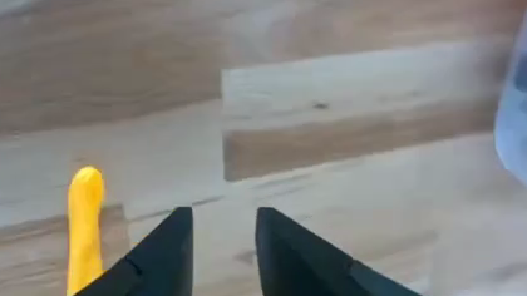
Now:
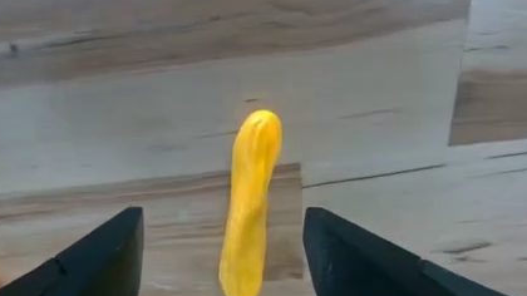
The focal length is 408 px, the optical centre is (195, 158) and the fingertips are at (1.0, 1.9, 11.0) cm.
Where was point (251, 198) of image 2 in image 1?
[87, 234]
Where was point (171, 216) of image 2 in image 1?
[22, 257]
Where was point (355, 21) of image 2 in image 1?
[149, 101]
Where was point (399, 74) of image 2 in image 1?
[184, 135]
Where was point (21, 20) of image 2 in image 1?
out of view
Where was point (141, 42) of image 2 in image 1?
out of view
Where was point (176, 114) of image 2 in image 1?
[18, 174]
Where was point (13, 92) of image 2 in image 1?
out of view
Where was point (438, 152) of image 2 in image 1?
[217, 187]
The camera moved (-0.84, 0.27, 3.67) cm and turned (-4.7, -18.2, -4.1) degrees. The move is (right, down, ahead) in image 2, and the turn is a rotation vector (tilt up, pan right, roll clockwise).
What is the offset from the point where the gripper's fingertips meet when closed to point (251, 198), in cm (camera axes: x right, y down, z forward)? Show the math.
Same point in image 1: (87, 234)
Lens distortion: small
Corrected for the turn = (87, 234) rotated by (4.7, 18.2, 4.1) degrees = (216, 195)
Disparity in x = 216 - 251 = -35 px
Pixels from centre = 216 - 195 = 21 px
Depth = (focal length * move right - pixels from centre * move ahead) / disparity = (408 * (-0.84) - 21 * 3.67) / (-35) = (-342.72 - 77.07) / (-35) = -419.79 / (-35) = 12.0 cm
Right of the camera = (x - centre x) * depth / focal length = (251 - 195) * 12.0 / 408 = 1.6 cm
Down from the camera = (y - centre y) * depth / focal length = (198 - 158) * 12.0 / 408 = 1.2 cm
Offset = (right, down, depth) - fingertips = (1.6, 1.2, 12.0) - (1.0, 1.9, 11.0) = (0.6, -0.7, 1.0) cm
Is that point where the fingertips would close? maybe
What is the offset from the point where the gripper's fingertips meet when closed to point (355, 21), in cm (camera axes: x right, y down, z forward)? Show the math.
Same point in image 1: (149, 101)
Lens distortion: small
Corrected for the turn = (149, 101) rotated by (4.7, 18.2, 4.1) degrees = (286, 66)
Disparity in x = 286 - 355 = -69 px
Pixels from centre = 286 - 195 = 91 px
Depth = (focal length * move right - pixels from centre * move ahead) / disparity = (408 * (-0.84) - 91 * 3.67) / (-69) = (-342.72 - 333.97) / (-69) = -676.69 / (-69) = 9.8 cm
Right of the camera = (x - centre x) * depth / focal length = (355 - 195) * 9.8 / 408 = 3.8 cm
Down from the camera = (y - centre y) * depth / focal length = (21 - 158) * 9.8 / 408 = -3.3 cm
Offset = (right, down, depth) - fingertips = (3.8, -3.3, 9.8) - (1.0, 1.9, 11.0) = (2.8, -5.2, -1.2) cm
Is that point where the fingertips would close? no
